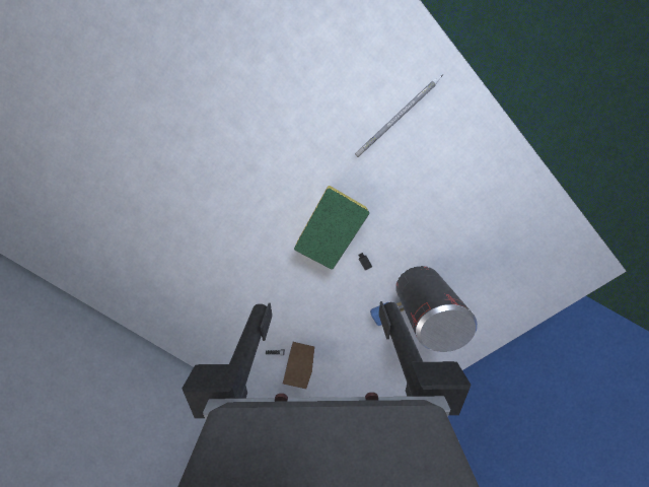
Operator: In gripper terms, how much left/right and up/down until the tool tip points at the pen? Use inches. No need to be exact. Say it as you would aloud.
Robot: right four inches, up five inches
Operator: In gripper terms, how much left/right and up/down until the tool tip points at the bolt? Use inches. No need to be exact. Say it as you would aloud.
Robot: left four inches, down eleven inches
Operator: In gripper terms, how much left/right and up/down until the tool tip points at the block at (299, 365)? Use inches. No need to be exact. Say it as you would aloud.
Robot: left two inches, down ten inches
Operator: In gripper terms, how much left/right and up/down until the tool tip points at the can? Use inches. No need to be exact. Say it as you would aloud.
Robot: right five inches, down three inches
Operator: In gripper terms, how much left/right and up/down until the tool tip points at point (98, 103)? Use inches. No need to be exact. Say it as you would aloud.
Robot: left twelve inches, up six inches
Operator: In gripper terms, how much left/right and up/down until the tool tip points at point (193, 46)? Use inches. No need to be exact. Say it as you would aloud.
Robot: left six inches, up eight inches
Operator: Let me know the depth of point (193, 46). Use inches. No need to be exact. Say it as you would aloud.
Robot: eleven inches
